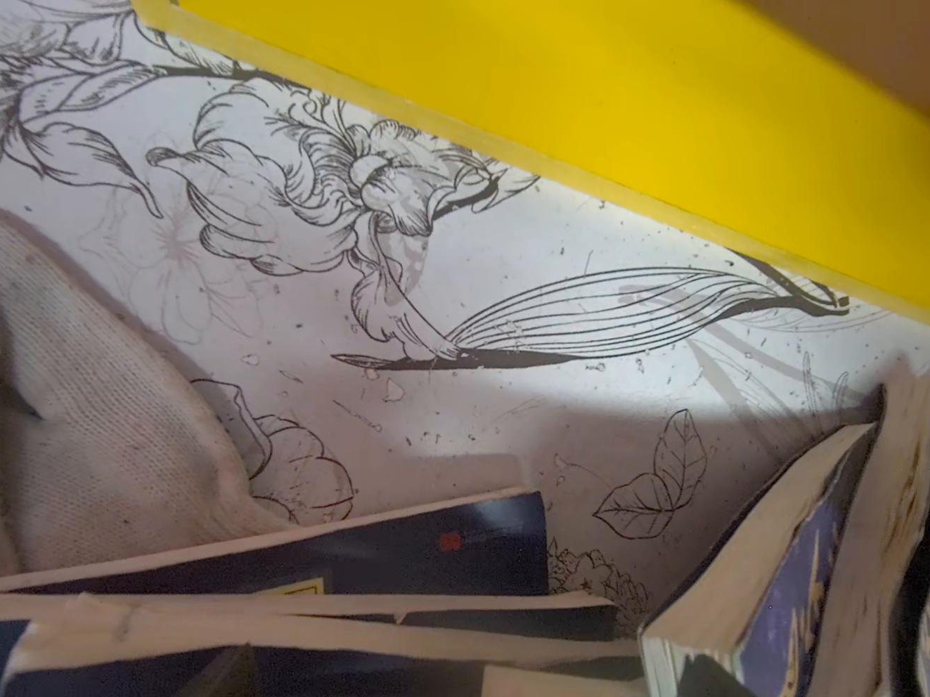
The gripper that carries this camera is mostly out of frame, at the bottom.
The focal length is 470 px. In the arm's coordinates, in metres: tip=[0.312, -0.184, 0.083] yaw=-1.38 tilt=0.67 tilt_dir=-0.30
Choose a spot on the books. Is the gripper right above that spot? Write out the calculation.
Books: pixel (372, 546)
Where the gripper would land: (413, 631)
Gap right in the picture: about -0.008 m
Gap up in the picture: about 0.018 m
Picture right, in the arm's axes = (cos(yaw), sin(yaw)) = (cos(-1.38), sin(-1.38)) = (0.190, -0.982)
Picture up, in the arm's axes = (-sin(yaw), cos(yaw)) = (0.982, 0.190)
Move = gap right * picture right + gap up * picture up = -0.008 * (0.190, -0.982) + 0.018 * (0.982, 0.190) = (0.016, 0.011) m
Goal = tip + move = (0.312, -0.184) + (0.016, 0.011) = (0.328, -0.173) m
Length of the move = sqrt(0.016^2 + 0.011^2) = 0.019 m
Lined up (within 0.02 m)? 0.019 < 0.02, so yes
